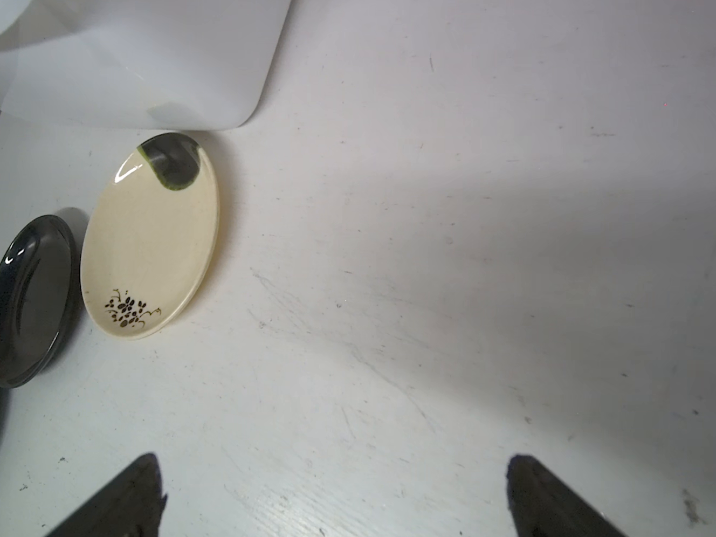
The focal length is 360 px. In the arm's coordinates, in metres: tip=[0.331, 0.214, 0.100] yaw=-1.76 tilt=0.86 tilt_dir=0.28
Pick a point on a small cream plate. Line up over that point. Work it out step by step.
Small cream plate: at (150, 236)
Spot straight below the gripper: (417, 428)
Error right in the image ≈ -0.207 m
Error up in the image ≈ 0.125 m
Image right, in the arm's axes = (cos(yaw), sin(yaw)) = (cos(-1.76), sin(-1.76)) = (-0.188, -0.982)
Image up, in the arm's axes = (-sin(yaw), cos(yaw)) = (0.982, -0.188)
Move = error right × image right + error up × image up = -0.207 × (-0.188, -0.982) + 0.125 × (0.982, -0.188) = (0.162, 0.180) m
Target = tip + move = (0.331, 0.214) + (0.162, 0.180) = (0.493, 0.394) m
Distance to move = √(0.162² + 0.180²) = 0.242 m
Already lined up (within 0.02 m)? 0.242 ≥ 0.02, so no
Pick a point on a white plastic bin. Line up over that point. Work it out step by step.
White plastic bin: at (117, 36)
Spot straight below the gripper: (417, 428)
Error right in the image ≈ -0.110 m
Error up in the image ≈ 0.175 m
Image right, in the arm's axes = (cos(yaw), sin(yaw)) = (cos(-1.76), sin(-1.76)) = (-0.188, -0.982)
Image up, in the arm's axes = (-sin(yaw), cos(yaw)) = (0.982, -0.188)
Move = error right × image right + error up × image up = -0.110 × (-0.188, -0.982) + 0.175 × (0.982, -0.188) = (0.193, 0.075) m
Target = tip + move = (0.331, 0.214) + (0.193, 0.075) = (0.524, 0.289) m
Distance to move = √(0.193² + 0.075²) = 0.207 m
Already lined up (within 0.02 m)? 0.207 ≥ 0.02, so no
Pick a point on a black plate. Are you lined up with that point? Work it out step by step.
Black plate: at (35, 288)
Spot straight below the gripper: (417, 428)
Error right in the image ≈ -0.367 m
Error up in the image ≈ 0.102 m
Image right, in the arm's axes = (cos(yaw), sin(yaw)) = (cos(-1.76), sin(-1.76)) = (-0.188, -0.982)
Image up, in the arm's axes = (-sin(yaw), cos(yaw)) = (0.982, -0.188)
Move = error right × image right + error up × image up = -0.367 × (-0.188, -0.982) + 0.102 × (0.982, -0.188) = (0.169, 0.341) m
Target = tip + move = (0.331, 0.214) + (0.169, 0.341) = (0.500, 0.555) m
Distance to move = √(0.169² + 0.341²) = 0.381 m
Lined up (within 0.02 m)? 0.381 ≥ 0.02, so no
